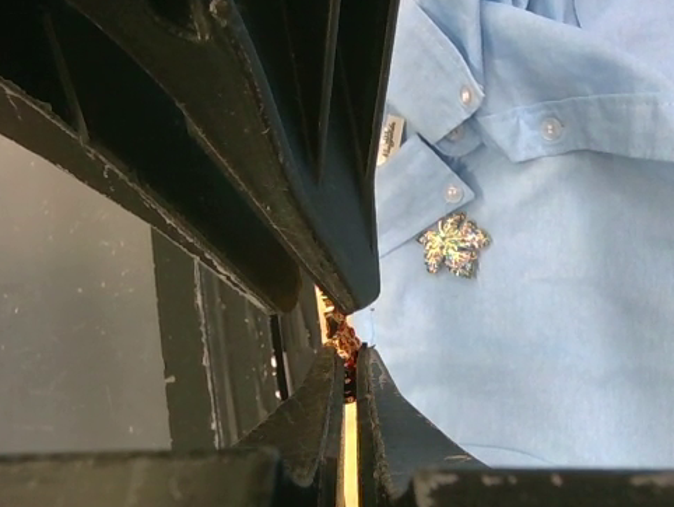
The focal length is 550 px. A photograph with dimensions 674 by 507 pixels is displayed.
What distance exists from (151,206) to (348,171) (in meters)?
0.04

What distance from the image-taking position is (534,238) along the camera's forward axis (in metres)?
0.31

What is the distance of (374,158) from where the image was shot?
12.7 cm

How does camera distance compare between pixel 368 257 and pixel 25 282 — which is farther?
pixel 25 282

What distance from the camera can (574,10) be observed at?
28.1 centimetres

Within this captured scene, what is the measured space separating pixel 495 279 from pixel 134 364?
1.034 feet

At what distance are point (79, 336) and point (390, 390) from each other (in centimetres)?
47.6

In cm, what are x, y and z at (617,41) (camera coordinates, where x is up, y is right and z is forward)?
(10.9, 14.4, 28.4)

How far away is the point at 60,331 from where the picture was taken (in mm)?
525

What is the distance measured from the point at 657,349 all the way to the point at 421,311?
0.13 metres

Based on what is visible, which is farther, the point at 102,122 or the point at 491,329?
the point at 491,329

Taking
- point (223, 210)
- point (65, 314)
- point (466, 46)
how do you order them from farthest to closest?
point (65, 314), point (466, 46), point (223, 210)

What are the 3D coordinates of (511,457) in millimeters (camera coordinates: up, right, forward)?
(-117, 100, 304)

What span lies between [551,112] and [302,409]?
242 millimetres

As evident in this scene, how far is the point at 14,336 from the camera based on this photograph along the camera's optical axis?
22.23 inches

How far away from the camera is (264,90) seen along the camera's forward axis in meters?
0.08

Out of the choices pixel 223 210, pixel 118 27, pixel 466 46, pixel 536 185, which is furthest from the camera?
pixel 536 185

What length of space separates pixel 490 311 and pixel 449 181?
3.13 inches

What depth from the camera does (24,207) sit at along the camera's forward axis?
1.881 ft

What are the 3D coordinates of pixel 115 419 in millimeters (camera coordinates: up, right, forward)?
(-145, -193, 475)

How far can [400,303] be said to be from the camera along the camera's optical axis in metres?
0.35

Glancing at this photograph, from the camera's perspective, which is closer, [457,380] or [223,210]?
[223,210]

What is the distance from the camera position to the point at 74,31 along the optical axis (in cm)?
9.7
